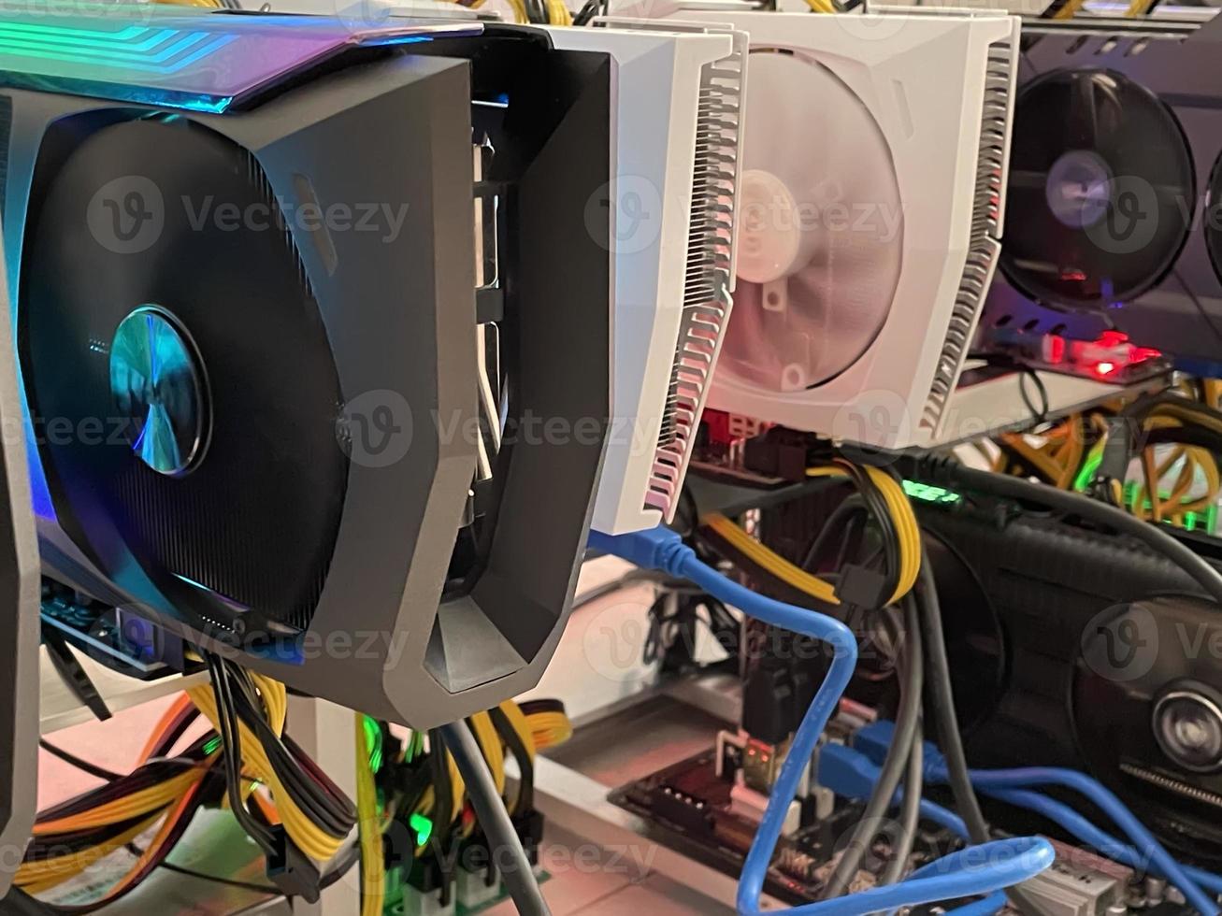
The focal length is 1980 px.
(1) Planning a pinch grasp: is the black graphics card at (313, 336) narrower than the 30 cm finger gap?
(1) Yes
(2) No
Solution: 1
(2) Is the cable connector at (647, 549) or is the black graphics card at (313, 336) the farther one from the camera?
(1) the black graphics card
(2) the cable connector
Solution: 2
